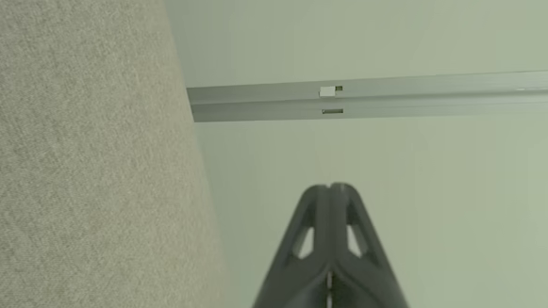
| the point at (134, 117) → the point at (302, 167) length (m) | 0.525 |
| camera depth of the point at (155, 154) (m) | 0.338 |
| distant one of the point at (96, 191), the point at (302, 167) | point at (302, 167) |
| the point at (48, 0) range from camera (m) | 0.233 |
